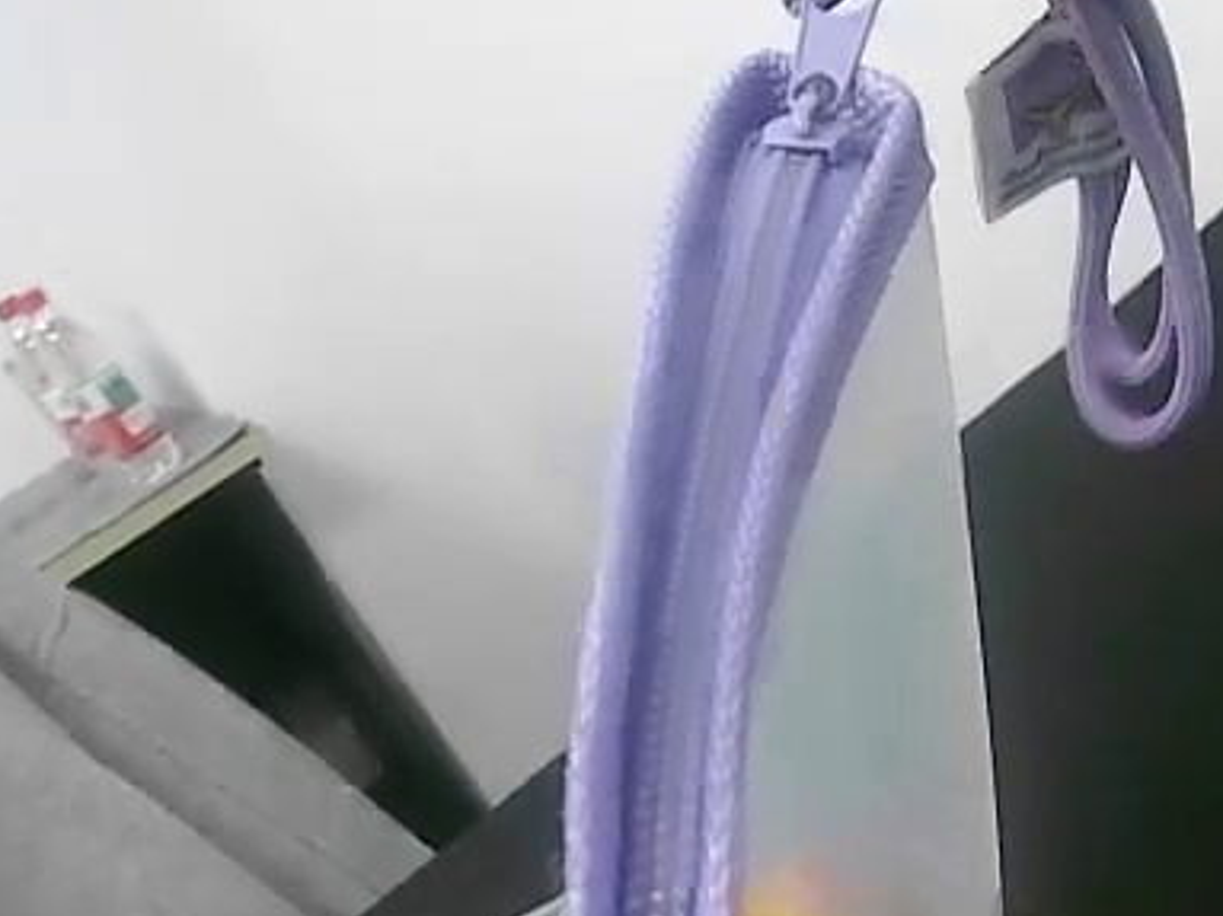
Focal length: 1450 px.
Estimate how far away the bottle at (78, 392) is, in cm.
156.0
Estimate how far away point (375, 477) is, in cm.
159.6
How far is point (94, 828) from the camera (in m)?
0.571
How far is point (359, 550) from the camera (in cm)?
166.6
